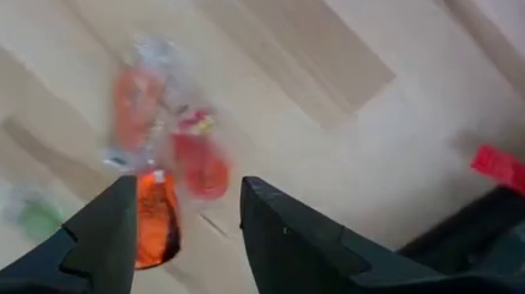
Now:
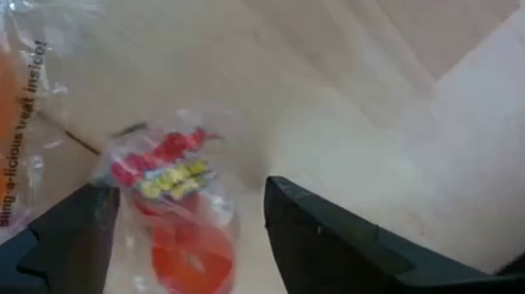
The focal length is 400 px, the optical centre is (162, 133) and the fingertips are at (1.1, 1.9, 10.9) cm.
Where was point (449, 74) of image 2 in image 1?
[362, 109]
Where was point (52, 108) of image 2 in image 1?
[164, 99]
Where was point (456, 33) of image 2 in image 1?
[363, 87]
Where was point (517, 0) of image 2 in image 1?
[393, 73]
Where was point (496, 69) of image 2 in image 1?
[389, 108]
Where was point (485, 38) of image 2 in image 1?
[380, 91]
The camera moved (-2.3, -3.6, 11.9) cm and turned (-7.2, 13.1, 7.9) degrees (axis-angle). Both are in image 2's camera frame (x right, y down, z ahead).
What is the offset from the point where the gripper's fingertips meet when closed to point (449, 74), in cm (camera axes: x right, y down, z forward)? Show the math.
In image 1: (362, 109)
Lens distortion: small
With the camera's turn undone = (362, 109) rotated by (7.2, -13.1, -7.9) degrees = (252, 42)
Parallax in x = 252 − 449 = -197 px
Pixels from centre = 252 − 162 = 90 px
Depth = (focal length × move right − pixels from centre × move ahead) ÷ parallax = (400 × (-2.3) − 90 × 11.9) ÷ (-197) = (-920 − 1071) ÷ (-197) = -1991 ÷ (-197) = 10.1 cm
Right of the camera ≈ 7.4 cm
Down from the camera ≈ -1.5 cm
Offset = (right, down, depth) − fingertips = (7.4, -1.5, 10.1) − (1.1, 1.9, 10.9) = (6.3, -3.4, -0.8) cm
Between the fingers? no
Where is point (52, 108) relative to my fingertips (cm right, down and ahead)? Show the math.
In image 1: (164, 99)
Lens distortion: small
With the camera's turn undone = (164, 99) rotated by (7.2, -13.1, -7.9) degrees = (62, 52)
Parallax in y = 52 − 108 = -56 px
Pixels from centre = 52 − 133 = -81 px
Depth = (focal length × move down − pixels from centre × move ahead) ÷ parallax = (400 × (-3.6) − (-81) × 11.9) ÷ (-56) = (-1440 − (-963.9)) ÷ (-56) = -476.1 ÷ (-56) = 8.5 cm
Right of the camera = (x − centre x) × depth ÷ focal length = (52 − 162) × 8.5 ÷ 400 = -2.3 cm
Down from the camera = (y − centre y) × depth ÷ focal length = (108 − 133) × 8.5 ÷ 400 = -0.5 cm
Offset = (right, down, depth) − fingertips = (-2.3, -0.5, 8.5) − (1.1, 1.9, 10.9) = (-3.4, -2.4, -2.4) cm
Between the fingers? no
